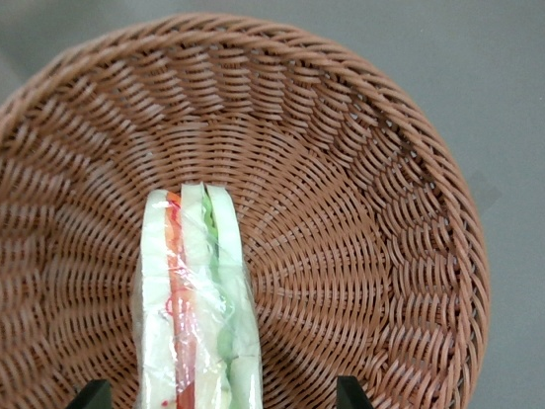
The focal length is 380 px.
The estimated depth of the basket at 361,229 from the camera is 24.4 centimeters.
The left/right gap between the gripper fingers and the basket at 361,229 measures 8.4 centimeters to the right.
